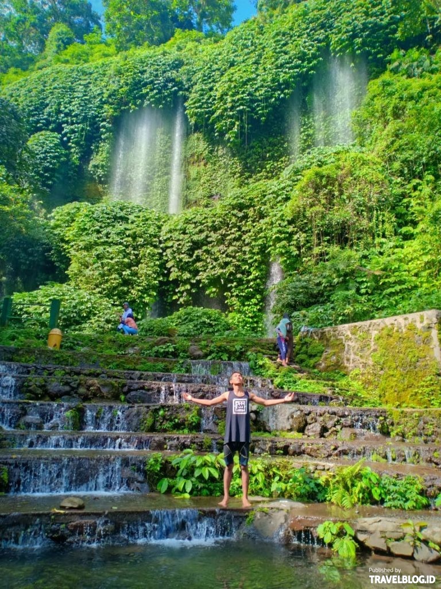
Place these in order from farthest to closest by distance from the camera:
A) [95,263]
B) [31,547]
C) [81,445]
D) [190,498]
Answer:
1. [95,263]
2. [81,445]
3. [190,498]
4. [31,547]

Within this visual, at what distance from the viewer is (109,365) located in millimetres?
11242

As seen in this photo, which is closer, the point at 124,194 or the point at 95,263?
the point at 95,263

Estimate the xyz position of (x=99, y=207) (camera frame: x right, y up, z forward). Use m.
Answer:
(-5.88, 4.21, 22.23)

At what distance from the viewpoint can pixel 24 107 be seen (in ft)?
95.3

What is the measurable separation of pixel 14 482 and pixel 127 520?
186 centimetres

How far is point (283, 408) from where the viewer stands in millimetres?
8938

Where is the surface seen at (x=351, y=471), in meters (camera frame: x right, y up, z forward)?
(1.73, -2.34, 6.07)

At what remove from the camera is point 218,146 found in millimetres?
26469

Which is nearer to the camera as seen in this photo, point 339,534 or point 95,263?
point 339,534

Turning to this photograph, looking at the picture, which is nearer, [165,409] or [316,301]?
[165,409]

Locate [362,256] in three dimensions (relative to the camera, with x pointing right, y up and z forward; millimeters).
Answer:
(5087, 1352, 16516)

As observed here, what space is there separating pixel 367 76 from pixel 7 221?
2004cm

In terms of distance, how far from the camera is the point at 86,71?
1198 inches

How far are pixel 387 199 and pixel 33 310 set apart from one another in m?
13.8

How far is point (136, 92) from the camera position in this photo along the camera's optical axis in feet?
95.2

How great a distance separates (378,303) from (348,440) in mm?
6860

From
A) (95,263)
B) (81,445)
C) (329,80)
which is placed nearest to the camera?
(81,445)

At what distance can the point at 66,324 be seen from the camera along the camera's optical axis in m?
16.8

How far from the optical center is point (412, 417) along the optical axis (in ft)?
28.0

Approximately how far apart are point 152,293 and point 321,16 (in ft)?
59.5

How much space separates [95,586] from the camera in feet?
11.7

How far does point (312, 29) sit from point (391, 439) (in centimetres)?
2450
